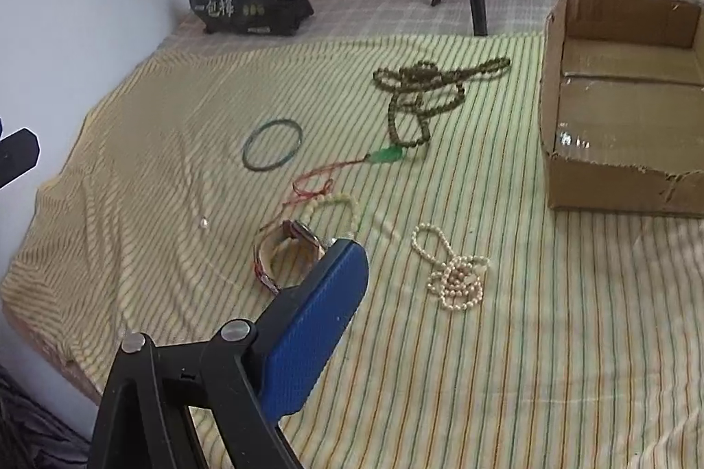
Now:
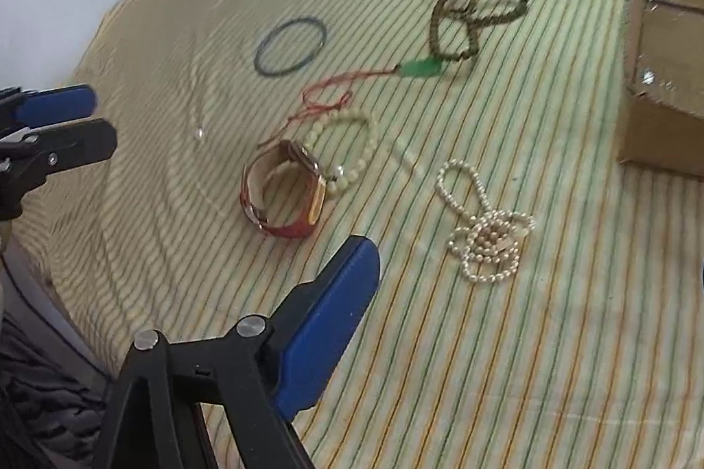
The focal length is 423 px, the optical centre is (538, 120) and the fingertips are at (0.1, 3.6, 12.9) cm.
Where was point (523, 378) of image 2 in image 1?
[499, 377]
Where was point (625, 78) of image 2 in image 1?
[542, 145]
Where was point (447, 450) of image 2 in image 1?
[450, 441]
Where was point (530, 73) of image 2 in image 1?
[472, 149]
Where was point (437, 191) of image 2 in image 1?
[413, 248]
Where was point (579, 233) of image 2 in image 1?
[526, 265]
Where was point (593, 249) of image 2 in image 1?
[539, 275]
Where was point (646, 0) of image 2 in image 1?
[561, 76]
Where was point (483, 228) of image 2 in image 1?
[452, 271]
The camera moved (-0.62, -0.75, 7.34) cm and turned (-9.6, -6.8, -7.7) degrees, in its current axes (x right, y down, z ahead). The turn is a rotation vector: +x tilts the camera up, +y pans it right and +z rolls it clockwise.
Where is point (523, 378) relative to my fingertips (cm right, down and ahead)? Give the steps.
Match in image 1: (499, 377)
Lens distortion: large, but it mostly cancels out here
Corrected for the turn = (499, 377) rotated by (9.6, 6.8, 7.7) degrees = (524, 283)
Parallax in y = 283 - 378 = -95 px
Pixels from centre = 283 - 120 = 163 px
Depth = (focal length * move down - pixels from centre * move ahead) / parallax = (423 * (-0.75) - 163 * 7.34) / (-95) = (-317.25 - 1196.42) / (-95) = -1513.67 / (-95) = 15.9 cm
Right of the camera ≈ -0.7 cm
Down from the camera ≈ 11.2 cm
From the fingertips = (right, down, depth) - fingertips = (-0.7, 11.2, 15.9) - (0.1, 3.6, 12.9) = (-0.8, 7.6, 3.0) cm
Between the fingers? no
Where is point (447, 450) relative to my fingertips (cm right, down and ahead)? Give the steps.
Match in image 1: (450, 441)
Lens distortion: large, but it mostly cancels out here
Corrected for the turn = (450, 441) rotated by (9.6, 6.8, 7.7) degrees = (475, 327)
Parallax in y = 327 - 450 = -123 px
Pixels from centre = 327 - 120 = 207 px
Depth = (focal length * move down - pixels from centre * move ahead) / parallax = (423 * (-0.75) - 207 * 7.34) / (-123) = (-317.25 - 1519.38) / (-123) = -1836.63 / (-123) = 14.9 cm
Right of the camera ≈ -4.3 cm
Down from the camera ≈ 15.4 cm
From the fingertips = (right, down, depth) - fingertips = (-4.3, 15.4, 14.9) - (0.1, 3.6, 12.9) = (-4.4, 11.8, 2.0) cm
Between the fingers? no
